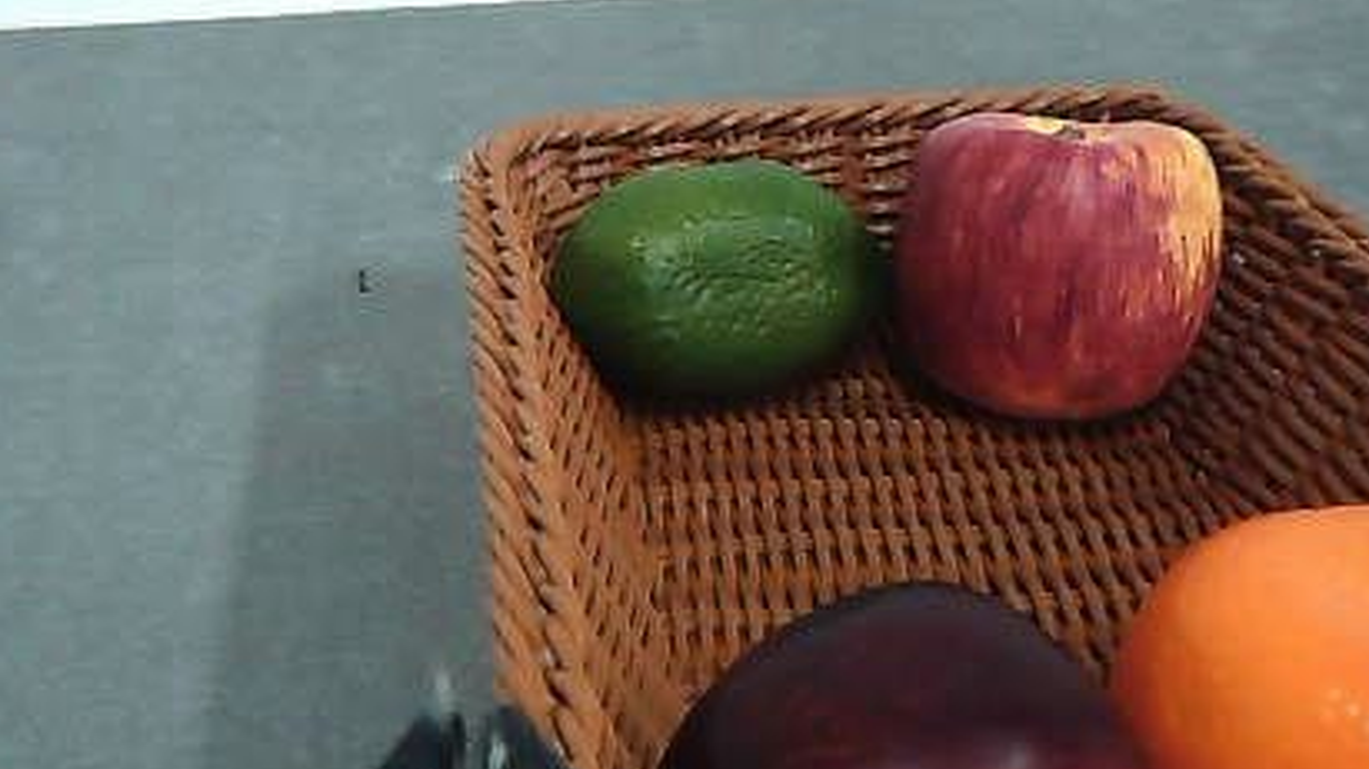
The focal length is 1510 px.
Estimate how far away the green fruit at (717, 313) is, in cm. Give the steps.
Actual size ≈ 5.6 cm
Edges: (717, 164), (717, 394)
Size in pixels = 394 - 164 = 230 px
Depth = focal length * actual size / size in pixels = 1510 * 5.6 / 230 = 36.8 cm
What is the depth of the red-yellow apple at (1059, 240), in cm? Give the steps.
Actual size ≈ 6.7 cm
Edges: (1050, 418), (1065, 122)
Size in pixels = sqrt((1065 - 1050)^2 + (418 - 122)^2) = 296 px
Depth = focal length * actual size / size in pixels = 1510 * 6.7 / 296 = 34.2 cm
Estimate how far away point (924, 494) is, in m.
0.347
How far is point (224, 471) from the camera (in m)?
0.391
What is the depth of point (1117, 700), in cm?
23.5
